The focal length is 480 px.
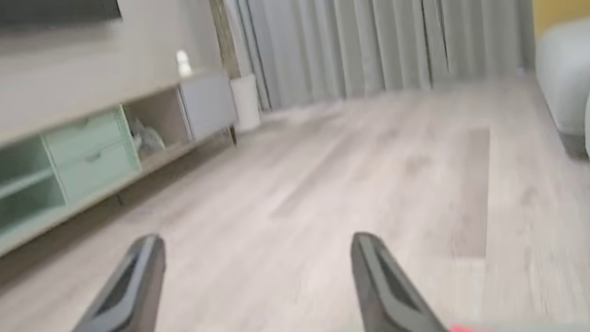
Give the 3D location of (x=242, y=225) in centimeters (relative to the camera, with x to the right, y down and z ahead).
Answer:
(-19.1, 21.7, 171.5)

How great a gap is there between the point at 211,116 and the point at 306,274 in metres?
1.664

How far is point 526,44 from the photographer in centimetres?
327.5

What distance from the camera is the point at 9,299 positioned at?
149.6cm

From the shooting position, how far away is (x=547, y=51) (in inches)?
83.51

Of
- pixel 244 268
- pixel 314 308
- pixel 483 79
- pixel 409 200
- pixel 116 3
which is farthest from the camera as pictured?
pixel 483 79

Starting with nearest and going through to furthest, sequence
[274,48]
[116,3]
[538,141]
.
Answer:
[538,141] → [116,3] → [274,48]

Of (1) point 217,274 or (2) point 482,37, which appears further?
(2) point 482,37

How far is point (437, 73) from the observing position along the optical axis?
351.4 cm

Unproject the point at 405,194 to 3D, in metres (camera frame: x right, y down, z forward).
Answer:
(0.377, 0.101, 1.679)

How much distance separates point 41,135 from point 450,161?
61.16 inches

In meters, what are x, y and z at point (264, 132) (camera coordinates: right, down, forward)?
(-0.207, -0.214, 3.177)

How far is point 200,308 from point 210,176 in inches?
50.57

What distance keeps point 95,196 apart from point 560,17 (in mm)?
2366

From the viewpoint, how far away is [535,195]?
4.825 ft

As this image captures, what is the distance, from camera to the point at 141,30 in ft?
9.227

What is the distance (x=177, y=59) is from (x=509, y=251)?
2284 millimetres

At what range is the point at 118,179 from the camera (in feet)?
6.700

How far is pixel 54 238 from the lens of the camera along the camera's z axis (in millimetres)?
2006

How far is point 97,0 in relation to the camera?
2388mm

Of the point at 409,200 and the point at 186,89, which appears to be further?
the point at 186,89

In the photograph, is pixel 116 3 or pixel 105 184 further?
pixel 116 3

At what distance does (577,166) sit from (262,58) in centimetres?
271.8
